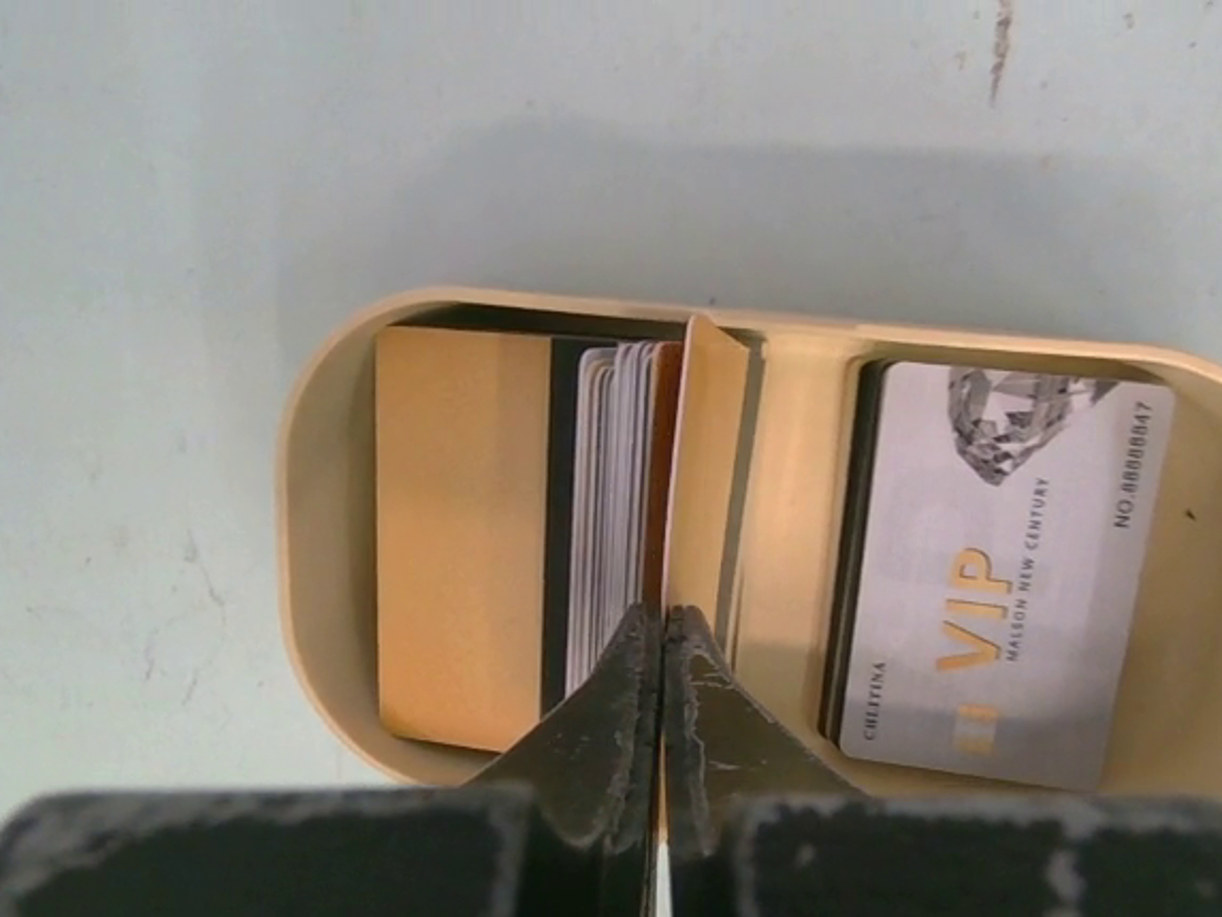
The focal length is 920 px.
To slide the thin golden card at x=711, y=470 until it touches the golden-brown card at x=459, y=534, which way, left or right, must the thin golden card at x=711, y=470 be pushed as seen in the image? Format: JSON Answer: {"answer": "left"}
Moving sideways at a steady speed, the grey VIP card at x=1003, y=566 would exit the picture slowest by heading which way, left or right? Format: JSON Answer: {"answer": "left"}
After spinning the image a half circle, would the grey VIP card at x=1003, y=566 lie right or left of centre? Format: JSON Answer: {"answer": "left"}
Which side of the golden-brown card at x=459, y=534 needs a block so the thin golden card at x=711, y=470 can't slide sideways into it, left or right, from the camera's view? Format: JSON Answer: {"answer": "right"}
